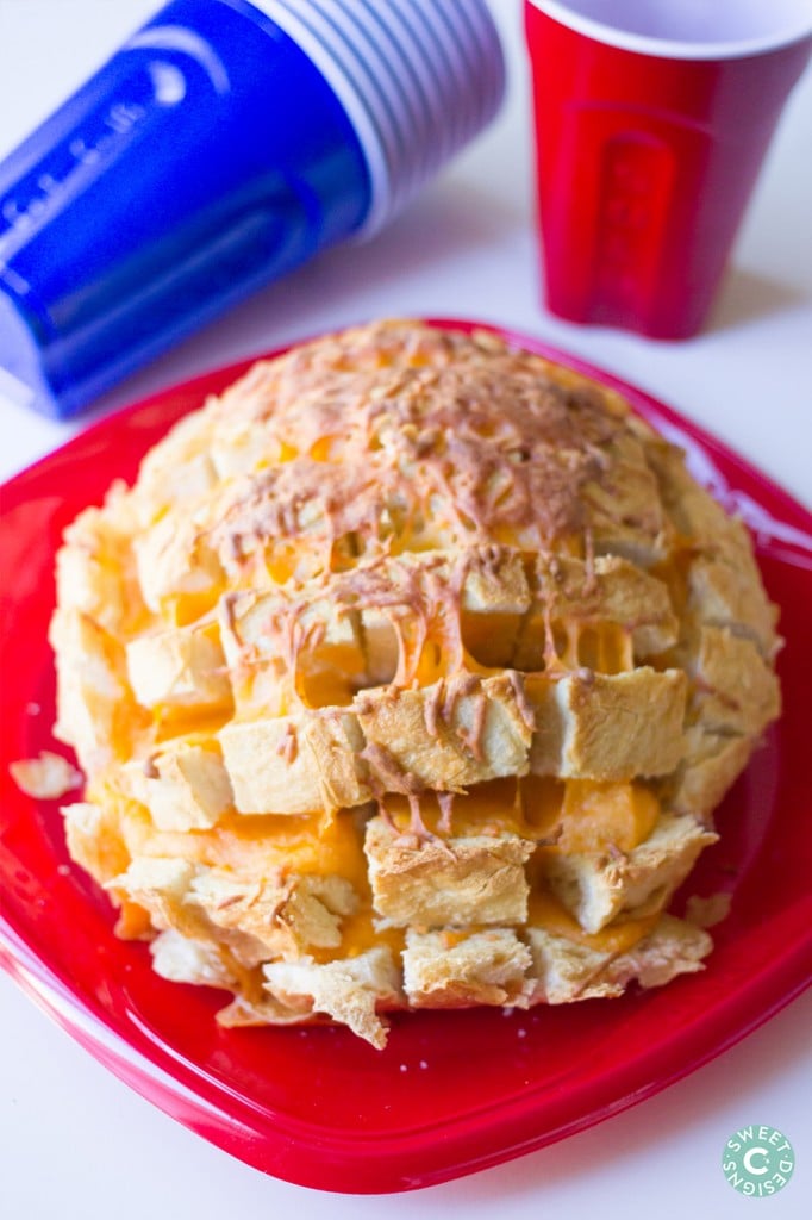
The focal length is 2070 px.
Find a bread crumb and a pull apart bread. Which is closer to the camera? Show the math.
Bread crumb: pixel (45, 776), depth: about 60.1 cm
Pull apart bread: pixel (407, 683), depth: about 53.6 cm
Depths: 53.6 < 60.1
Closer: pull apart bread
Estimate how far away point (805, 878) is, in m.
0.57
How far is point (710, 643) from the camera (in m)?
0.57
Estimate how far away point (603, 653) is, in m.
0.56
